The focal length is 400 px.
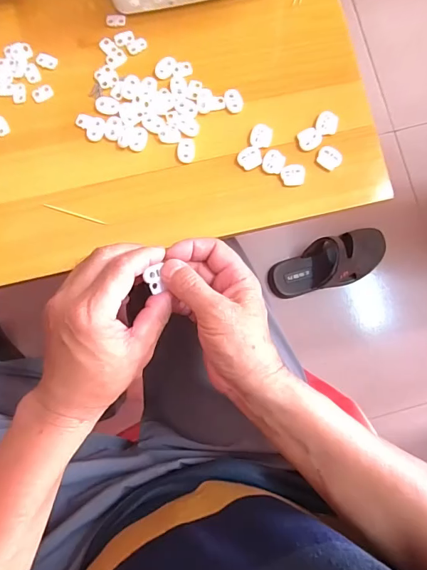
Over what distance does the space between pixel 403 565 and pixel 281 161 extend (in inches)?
13.56

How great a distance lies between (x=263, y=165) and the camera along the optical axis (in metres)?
0.377

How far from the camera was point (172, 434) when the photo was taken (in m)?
0.456

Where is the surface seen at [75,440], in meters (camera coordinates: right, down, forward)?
(-0.101, 0.114, 0.294)

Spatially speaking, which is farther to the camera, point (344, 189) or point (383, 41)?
point (383, 41)

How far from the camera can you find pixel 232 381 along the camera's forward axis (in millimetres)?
304

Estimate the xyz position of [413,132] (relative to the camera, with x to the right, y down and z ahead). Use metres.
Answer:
(0.442, -0.335, 0.884)

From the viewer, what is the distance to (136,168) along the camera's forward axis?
0.378 meters

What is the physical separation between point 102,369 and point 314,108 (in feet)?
1.001

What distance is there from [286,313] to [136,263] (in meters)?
1.104

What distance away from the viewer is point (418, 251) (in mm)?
971

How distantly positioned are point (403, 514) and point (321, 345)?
1013 millimetres

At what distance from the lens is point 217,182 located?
380 mm

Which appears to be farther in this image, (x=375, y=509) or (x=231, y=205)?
(x=231, y=205)

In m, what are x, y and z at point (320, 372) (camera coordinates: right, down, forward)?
(0.341, 0.280, 1.275)

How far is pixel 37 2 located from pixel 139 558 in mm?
511

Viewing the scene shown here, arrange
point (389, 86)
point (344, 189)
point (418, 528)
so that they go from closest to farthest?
point (418, 528), point (344, 189), point (389, 86)

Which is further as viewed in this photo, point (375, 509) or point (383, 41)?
point (383, 41)

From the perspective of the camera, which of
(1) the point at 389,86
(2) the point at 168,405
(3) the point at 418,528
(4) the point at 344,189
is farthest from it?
(1) the point at 389,86

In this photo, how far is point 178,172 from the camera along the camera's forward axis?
379 mm

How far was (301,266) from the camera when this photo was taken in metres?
0.849

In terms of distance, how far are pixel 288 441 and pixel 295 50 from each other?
36.4 centimetres

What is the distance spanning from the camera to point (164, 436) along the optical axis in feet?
1.502
